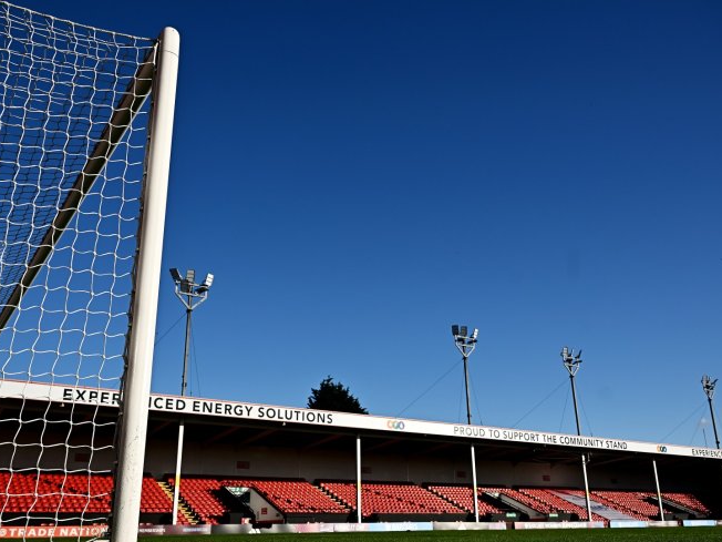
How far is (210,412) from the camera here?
1798 centimetres

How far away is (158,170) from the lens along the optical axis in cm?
342

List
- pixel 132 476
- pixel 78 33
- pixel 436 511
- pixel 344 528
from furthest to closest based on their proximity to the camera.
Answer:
pixel 436 511 > pixel 344 528 > pixel 78 33 > pixel 132 476

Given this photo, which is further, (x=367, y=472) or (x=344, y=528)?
(x=367, y=472)

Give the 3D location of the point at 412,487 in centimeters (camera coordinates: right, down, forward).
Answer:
(210, 888, 2580)

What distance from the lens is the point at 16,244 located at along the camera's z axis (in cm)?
599

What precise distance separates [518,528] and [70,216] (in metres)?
21.7

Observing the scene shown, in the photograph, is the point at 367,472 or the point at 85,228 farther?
the point at 367,472

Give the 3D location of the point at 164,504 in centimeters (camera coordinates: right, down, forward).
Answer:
(-574, 682, 1809)

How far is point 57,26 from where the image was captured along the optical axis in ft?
13.8

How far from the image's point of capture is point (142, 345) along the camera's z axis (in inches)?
121

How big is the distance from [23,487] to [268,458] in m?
8.94

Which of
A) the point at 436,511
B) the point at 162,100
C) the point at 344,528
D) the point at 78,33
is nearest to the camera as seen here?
the point at 162,100

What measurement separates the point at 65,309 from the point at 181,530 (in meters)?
14.3

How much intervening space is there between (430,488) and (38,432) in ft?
50.5

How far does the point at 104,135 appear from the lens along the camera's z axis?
4.55 meters

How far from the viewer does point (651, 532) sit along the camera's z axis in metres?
16.3

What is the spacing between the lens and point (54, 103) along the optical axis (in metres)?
4.83

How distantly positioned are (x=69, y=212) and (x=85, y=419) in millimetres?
15523

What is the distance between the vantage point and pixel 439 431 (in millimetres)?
22774

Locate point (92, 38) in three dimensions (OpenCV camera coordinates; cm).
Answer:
(-187, -161, 429)

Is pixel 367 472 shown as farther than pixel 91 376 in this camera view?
Yes

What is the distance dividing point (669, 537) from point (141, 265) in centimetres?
1422
